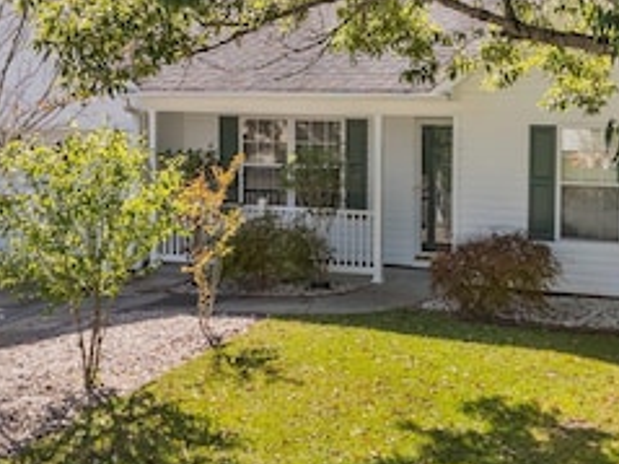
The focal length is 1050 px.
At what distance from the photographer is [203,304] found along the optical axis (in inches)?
459

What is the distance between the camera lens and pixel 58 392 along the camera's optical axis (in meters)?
9.74

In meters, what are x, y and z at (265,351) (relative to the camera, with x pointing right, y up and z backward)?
(-0.45, -1.24, -11.18)

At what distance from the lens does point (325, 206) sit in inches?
618

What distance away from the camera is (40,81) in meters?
16.4

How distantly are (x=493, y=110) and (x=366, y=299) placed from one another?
3.14 metres

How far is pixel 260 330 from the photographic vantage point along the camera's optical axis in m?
12.2

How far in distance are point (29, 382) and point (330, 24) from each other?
7.79 metres

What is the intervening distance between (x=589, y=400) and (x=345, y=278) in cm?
643

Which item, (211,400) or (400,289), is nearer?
(211,400)

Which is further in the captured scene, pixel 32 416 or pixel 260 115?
pixel 260 115

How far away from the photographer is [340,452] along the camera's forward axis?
8.06 metres

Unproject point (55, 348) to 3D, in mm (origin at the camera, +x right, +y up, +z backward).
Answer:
(-2697, -1230, -11512)

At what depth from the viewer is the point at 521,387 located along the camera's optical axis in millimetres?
9871

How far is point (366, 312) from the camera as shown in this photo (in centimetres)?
1324

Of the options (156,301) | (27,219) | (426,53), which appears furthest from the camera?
(156,301)

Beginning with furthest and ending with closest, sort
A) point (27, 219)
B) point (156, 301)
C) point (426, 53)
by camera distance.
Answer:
point (156, 301)
point (426, 53)
point (27, 219)

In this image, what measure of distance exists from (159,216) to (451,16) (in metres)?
7.33

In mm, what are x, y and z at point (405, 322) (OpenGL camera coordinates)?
(1162, -1080, -12671)

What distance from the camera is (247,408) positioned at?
9.18m

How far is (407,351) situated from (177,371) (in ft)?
8.10

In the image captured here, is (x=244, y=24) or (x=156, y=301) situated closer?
(x=244, y=24)

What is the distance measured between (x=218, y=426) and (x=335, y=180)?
7.39 m
